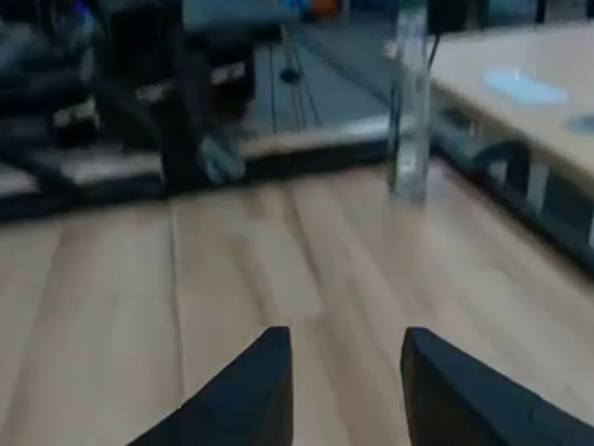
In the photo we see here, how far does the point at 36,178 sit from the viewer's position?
692 millimetres

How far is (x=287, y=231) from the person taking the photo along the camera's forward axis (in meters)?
0.640

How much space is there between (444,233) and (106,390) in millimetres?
383

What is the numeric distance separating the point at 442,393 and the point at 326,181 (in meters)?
0.673

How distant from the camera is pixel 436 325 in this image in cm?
47.9

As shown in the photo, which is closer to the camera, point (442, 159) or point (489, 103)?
point (442, 159)

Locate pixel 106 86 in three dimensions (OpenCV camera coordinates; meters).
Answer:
(-0.154, -0.110, 0.453)

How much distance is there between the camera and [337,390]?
42.0cm

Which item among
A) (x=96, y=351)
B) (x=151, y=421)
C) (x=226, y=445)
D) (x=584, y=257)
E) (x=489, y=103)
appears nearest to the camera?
(x=226, y=445)

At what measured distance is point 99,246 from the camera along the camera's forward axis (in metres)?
0.636

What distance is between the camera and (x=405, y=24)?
61.1 cm

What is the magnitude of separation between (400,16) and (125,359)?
450 mm

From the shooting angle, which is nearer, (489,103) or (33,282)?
(33,282)

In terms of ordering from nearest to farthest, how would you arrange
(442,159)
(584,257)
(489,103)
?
(584,257), (442,159), (489,103)

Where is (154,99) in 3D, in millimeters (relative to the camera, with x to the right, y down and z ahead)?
(-122, -104, 478)

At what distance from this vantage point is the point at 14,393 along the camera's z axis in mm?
437

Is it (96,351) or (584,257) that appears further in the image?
(584,257)

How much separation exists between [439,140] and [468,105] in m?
0.172

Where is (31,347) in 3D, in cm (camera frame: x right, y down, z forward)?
(-23.8, 11.2, 48.7)

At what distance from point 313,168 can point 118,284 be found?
330 mm

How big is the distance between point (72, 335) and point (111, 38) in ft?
0.861

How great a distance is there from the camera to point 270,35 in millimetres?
1150

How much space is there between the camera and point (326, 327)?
1.595ft
